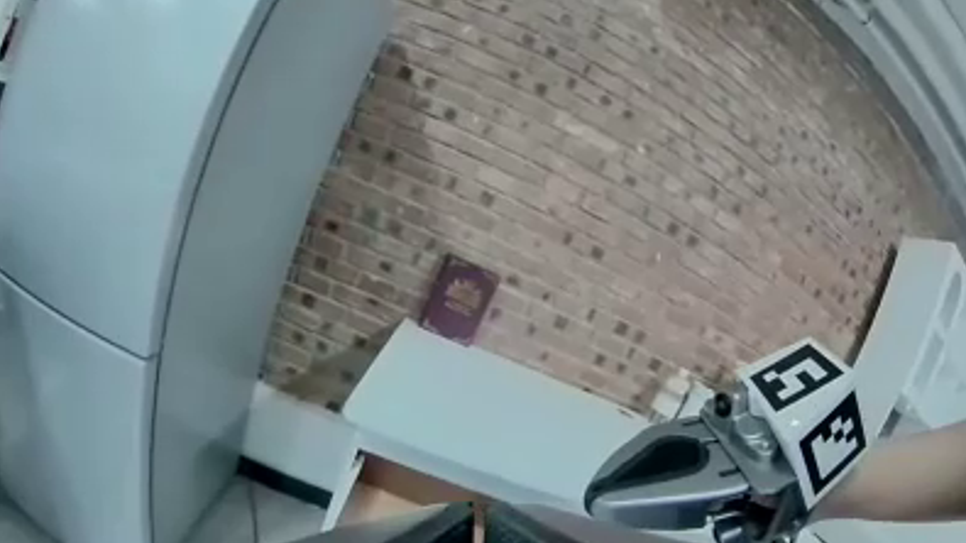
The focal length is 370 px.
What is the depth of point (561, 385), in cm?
109.5
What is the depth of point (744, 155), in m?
0.99
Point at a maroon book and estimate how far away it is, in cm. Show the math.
Location: (465, 287)
Endpoints: (430, 288), (484, 311)
Apparent size = √((484 - 430)² + (311 - 288)²) = 59 px
Actual size ≈ 16.1 cm
Depth = focal length · actual size / apparent size = 370 · 16.1 / 59 = 101.0 cm
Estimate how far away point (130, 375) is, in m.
0.45
